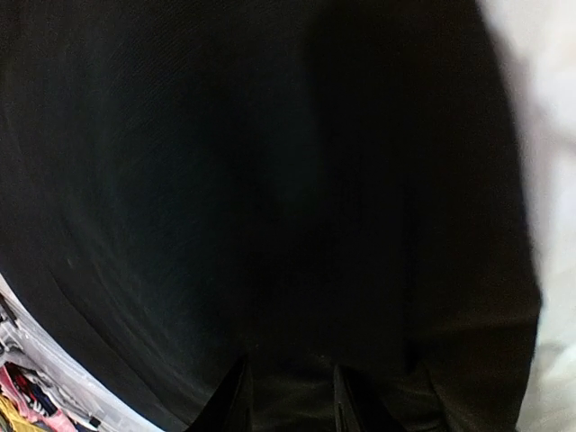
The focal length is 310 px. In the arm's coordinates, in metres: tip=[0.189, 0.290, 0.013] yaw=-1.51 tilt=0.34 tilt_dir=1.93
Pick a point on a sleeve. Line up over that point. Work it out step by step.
Sleeve: pixel (472, 296)
Going straight down, the gripper lands at: (293, 373)
Offset right in the picture ≈ 0.044 m
Offset up in the picture ≈ 0.044 m
Picture right, in the arm's axes = (cos(yaw), sin(yaw)) = (cos(-1.51), sin(-1.51)) = (0.061, -0.998)
Picture up, in the arm's axes = (-sin(yaw), cos(yaw)) = (0.998, 0.061)
Move = offset right * picture right + offset up * picture up = 0.044 * (0.061, -0.998) + 0.044 * (0.998, 0.061) = (0.047, -0.041) m
Goal = tip + move = (0.189, 0.290) + (0.047, -0.041) = (0.236, 0.249) m
Distance to move = sqrt(0.047^2 + (-0.041)^2) = 0.062 m
Lined up to begin with (within 0.02 m)? 0.062 >= 0.02, so no
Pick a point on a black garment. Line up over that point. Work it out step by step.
Black garment: pixel (276, 184)
Going straight down, the gripper lands at: (293, 373)
Offset right in the picture ≈ -0.006 m
Offset up in the picture ≈ 0.063 m
Picture right, in the arm's axes = (cos(yaw), sin(yaw)) = (cos(-1.51), sin(-1.51)) = (0.061, -0.998)
Picture up, in the arm's axes = (-sin(yaw), cos(yaw)) = (0.998, 0.061)
Move = offset right * picture right + offset up * picture up = -0.006 * (0.061, -0.998) + 0.063 * (0.998, 0.061) = (0.063, 0.010) m
Goal = tip + move = (0.189, 0.290) + (0.063, 0.010) = (0.252, 0.300) m
Distance to move = sqrt(0.063^2 + 0.010^2) = 0.064 m
Lined up to begin with (within 0.02 m)? 0.064 >= 0.02, so no
